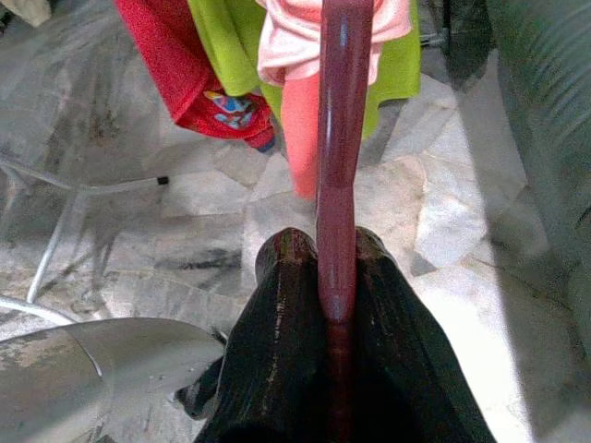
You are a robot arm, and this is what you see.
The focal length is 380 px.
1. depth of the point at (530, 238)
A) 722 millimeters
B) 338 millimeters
A) 722 millimeters
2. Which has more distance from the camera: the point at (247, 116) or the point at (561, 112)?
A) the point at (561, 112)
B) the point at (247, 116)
B) the point at (247, 116)
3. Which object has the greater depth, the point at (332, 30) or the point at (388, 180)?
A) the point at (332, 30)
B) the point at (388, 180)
B) the point at (388, 180)
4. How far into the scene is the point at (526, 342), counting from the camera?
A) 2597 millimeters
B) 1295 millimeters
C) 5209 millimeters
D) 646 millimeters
D) 646 millimeters
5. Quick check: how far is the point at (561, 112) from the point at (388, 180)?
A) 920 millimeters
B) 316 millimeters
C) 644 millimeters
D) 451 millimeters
D) 451 millimeters
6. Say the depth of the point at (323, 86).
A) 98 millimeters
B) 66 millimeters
B) 66 millimeters
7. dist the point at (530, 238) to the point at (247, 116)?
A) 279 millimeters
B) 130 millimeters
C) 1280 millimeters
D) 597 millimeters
D) 597 millimeters
